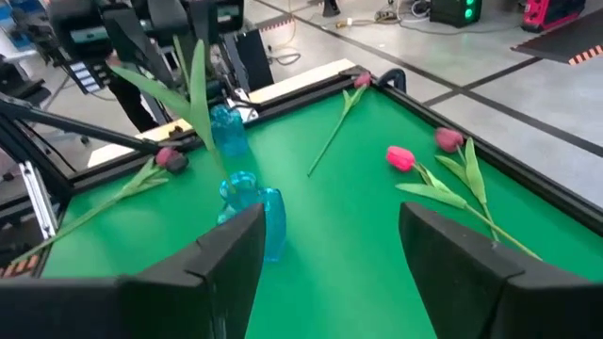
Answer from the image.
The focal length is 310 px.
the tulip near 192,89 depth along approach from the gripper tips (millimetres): 227
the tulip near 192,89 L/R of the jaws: left
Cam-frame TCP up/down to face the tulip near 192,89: up
